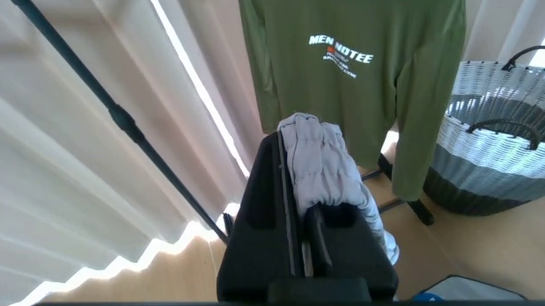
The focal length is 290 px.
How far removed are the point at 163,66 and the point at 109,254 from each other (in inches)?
36.73

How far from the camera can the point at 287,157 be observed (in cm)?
9.8

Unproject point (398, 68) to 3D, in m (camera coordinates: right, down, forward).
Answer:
(0.247, -0.167, 0.570)

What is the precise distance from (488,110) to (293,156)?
125.2cm

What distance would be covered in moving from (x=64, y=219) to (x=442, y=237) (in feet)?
4.383

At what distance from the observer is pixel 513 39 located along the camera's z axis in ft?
3.715

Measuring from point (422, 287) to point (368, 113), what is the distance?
0.663 metres

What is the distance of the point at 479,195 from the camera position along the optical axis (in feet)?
3.123

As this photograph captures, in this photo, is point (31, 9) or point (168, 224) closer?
point (31, 9)

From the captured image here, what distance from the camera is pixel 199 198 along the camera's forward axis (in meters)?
1.143

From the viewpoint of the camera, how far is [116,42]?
66.9 centimetres

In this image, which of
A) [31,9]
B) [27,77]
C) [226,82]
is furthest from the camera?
[226,82]

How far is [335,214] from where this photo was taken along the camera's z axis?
8.2 centimetres

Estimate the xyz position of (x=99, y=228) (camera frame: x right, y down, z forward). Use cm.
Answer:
(-66.2, 28.7, 108.3)

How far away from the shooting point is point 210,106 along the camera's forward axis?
2.715 ft

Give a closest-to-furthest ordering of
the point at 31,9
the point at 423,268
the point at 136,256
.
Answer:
the point at 31,9 → the point at 423,268 → the point at 136,256

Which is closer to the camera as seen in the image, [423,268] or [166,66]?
[166,66]

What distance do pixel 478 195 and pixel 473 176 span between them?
0.101 m

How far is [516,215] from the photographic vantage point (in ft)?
3.417

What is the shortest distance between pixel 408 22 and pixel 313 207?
52.3 centimetres

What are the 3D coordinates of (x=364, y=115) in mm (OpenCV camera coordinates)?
(225, -92, 709)

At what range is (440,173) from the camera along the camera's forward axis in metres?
1.014

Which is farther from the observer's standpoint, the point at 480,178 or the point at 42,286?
the point at 42,286
